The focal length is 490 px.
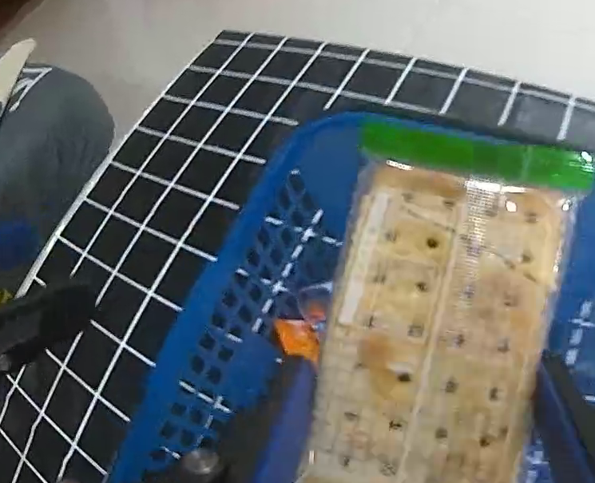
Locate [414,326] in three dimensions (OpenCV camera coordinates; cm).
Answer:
(2.6, 1.9, 10.8)

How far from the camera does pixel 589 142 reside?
0.327 meters

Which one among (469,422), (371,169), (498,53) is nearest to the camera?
(469,422)

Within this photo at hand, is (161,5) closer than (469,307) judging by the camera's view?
No

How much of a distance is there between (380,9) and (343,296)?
4.196 ft

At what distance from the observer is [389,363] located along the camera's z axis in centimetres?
10.7

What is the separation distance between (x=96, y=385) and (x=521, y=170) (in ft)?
1.162

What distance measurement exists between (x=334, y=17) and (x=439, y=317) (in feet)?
4.260

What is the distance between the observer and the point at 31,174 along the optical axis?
65.6 centimetres

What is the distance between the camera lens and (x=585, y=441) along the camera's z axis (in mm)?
70

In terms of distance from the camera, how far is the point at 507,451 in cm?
9.3

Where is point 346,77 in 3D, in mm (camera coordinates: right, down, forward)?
(41, -154, 441)

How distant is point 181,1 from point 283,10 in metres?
0.489

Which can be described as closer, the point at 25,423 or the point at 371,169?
the point at 371,169

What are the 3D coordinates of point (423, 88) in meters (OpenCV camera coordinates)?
(0.106, -0.135, 0.405)

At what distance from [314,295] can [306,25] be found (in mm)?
1176

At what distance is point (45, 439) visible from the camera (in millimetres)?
349

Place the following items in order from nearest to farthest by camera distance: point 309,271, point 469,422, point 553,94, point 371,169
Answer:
point 469,422 < point 371,169 < point 309,271 < point 553,94

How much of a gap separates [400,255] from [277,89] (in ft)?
1.245

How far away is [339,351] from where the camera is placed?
0.112 meters

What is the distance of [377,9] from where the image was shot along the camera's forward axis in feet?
3.970

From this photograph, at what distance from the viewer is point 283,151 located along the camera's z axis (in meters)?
0.233
